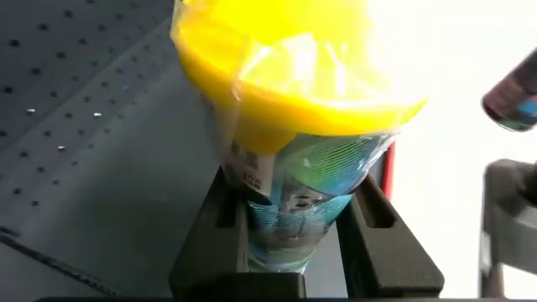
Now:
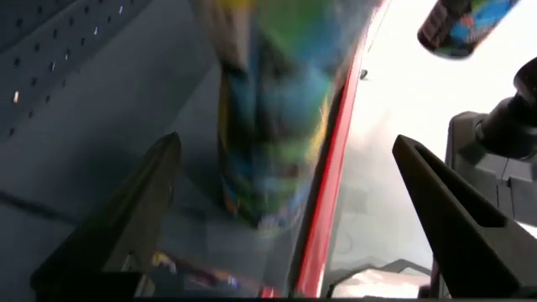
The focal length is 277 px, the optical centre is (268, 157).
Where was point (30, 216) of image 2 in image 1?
[72, 283]
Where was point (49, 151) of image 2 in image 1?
[91, 207]
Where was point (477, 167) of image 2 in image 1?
[518, 220]
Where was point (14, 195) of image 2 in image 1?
[56, 257]
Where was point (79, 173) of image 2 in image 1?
[122, 234]
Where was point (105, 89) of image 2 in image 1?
[146, 137]
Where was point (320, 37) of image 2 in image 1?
moved
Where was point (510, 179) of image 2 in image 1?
out of view
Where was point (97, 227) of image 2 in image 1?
on the gripper
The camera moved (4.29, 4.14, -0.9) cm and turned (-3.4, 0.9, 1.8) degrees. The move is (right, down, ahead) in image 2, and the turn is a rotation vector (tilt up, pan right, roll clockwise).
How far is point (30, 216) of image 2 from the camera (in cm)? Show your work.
Same point in image 1: (72, 283)
Lens distortion: small
Corrected for the turn = (72, 283) rotated by (3.4, -0.9, -1.8) degrees = (74, 271)
Parallax in y = 271 - 216 = 55 px
Pixels from centre = 271 - 157 = 114 px
Depth = (focal length × move down - pixels from centre × move ahead) / parallax = (277 × 4.14 - 114 × (-0.9)) / 55 = (1146.78 - (-102.6)) / 55 = 1249.38 / 55 = 22.7 cm
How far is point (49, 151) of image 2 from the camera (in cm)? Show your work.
Same point in image 1: (91, 207)
Lens distortion: small
Corrected for the turn = (91, 207) rotated by (3.4, -0.9, -1.8) degrees = (88, 196)
Parallax in y = 196 - 151 = 45 px
Pixels from centre = 196 - 157 = 39 px
Depth = (focal length × move down - pixels from centre × move ahead) / parallax = (277 × 4.14 - 39 × (-0.9)) / 45 = (1146.78 - (-35.1)) / 45 = 1181.88 / 45 = 26.3 cm
